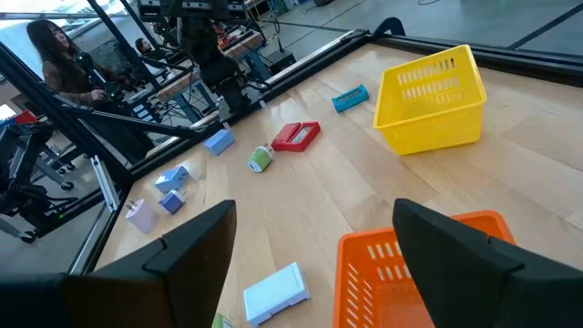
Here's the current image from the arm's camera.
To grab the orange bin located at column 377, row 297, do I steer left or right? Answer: Right.
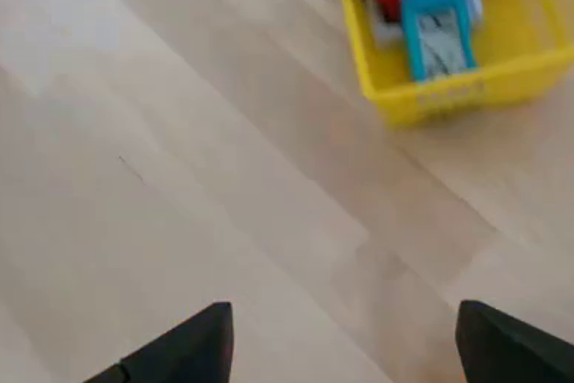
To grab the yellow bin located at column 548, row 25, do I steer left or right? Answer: Right.
